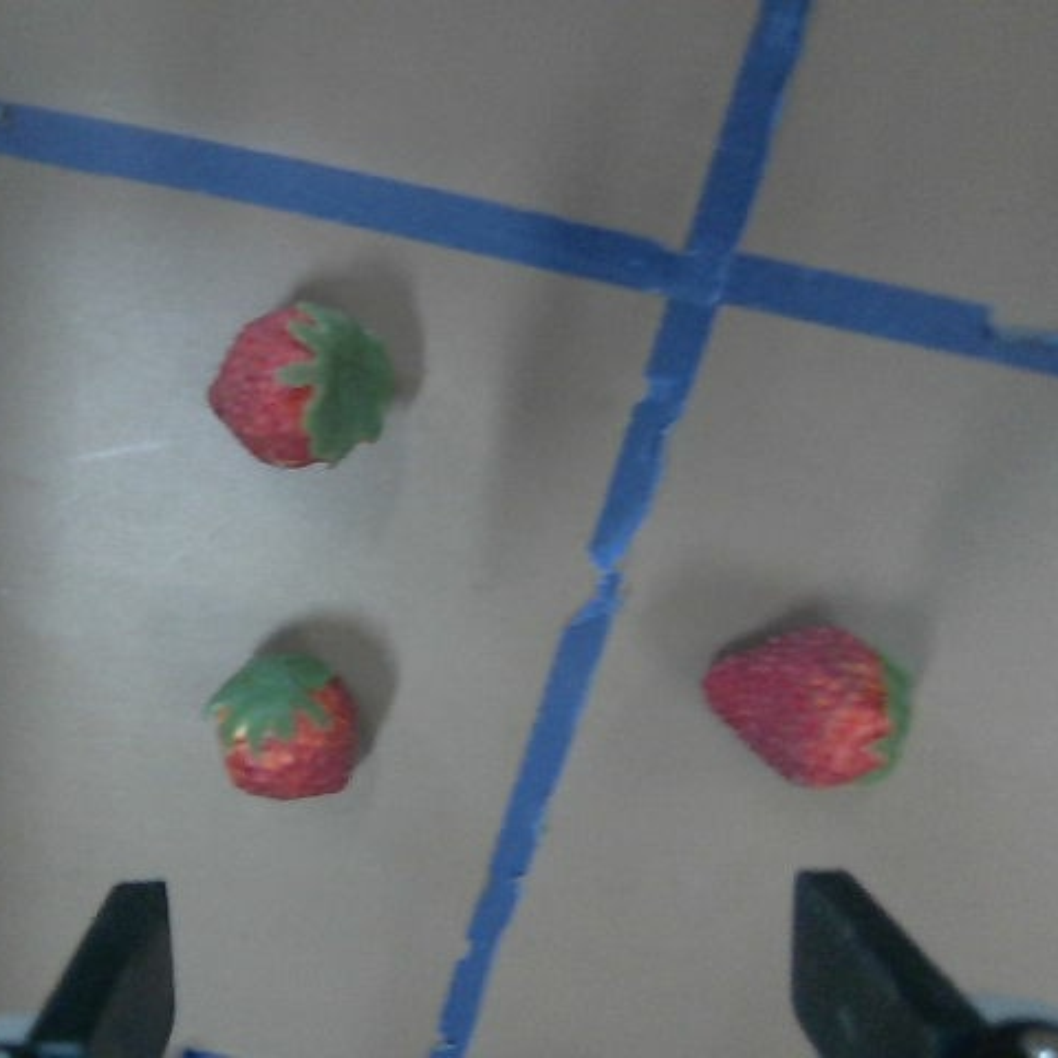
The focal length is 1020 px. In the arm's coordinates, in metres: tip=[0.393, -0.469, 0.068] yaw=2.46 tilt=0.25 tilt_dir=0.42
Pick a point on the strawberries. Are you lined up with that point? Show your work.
Strawberries: pixel (303, 386)
Where the gripper would land: (491, 683)
Offset right in the picture ≈ -0.032 m
Offset up in the picture ≈ 0.074 m
Picture right, in the arm's axes = (cos(yaw), sin(yaw)) = (cos(2.46), sin(2.46)) = (-0.777, 0.630)
Picture up, in the arm's axes = (-sin(yaw), cos(yaw)) = (-0.630, -0.777)
Move = offset right × picture right + offset up × picture up = -0.032 × (-0.777, 0.630) + 0.074 × (-0.630, -0.777) = (-0.022, -0.078) m
Goal = tip + move = (0.393, -0.469) + (-0.022, -0.078) = (0.371, -0.547) m
Length of the move = √((-0.022)² + (-0.078)²) = 0.081 m
Lined up (within 0.02 m)? 0.081 ≥ 0.02, so no
